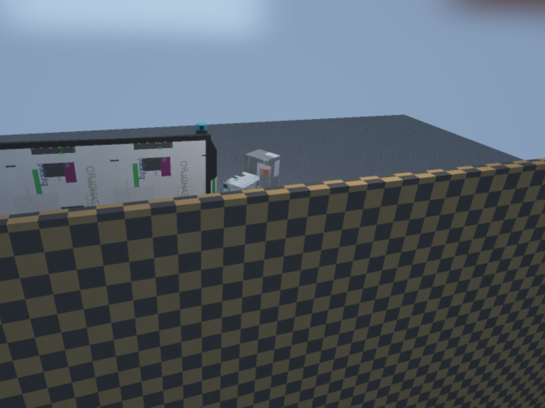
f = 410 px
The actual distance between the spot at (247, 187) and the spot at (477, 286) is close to 0.604m.
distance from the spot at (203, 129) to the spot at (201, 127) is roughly 0.010m
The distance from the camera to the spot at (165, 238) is 0.433m.
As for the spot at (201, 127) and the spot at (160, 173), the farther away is the spot at (201, 127).
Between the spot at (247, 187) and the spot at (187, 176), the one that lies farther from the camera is the spot at (247, 187).
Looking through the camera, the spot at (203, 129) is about 1.123m away.
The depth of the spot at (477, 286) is 0.701m.
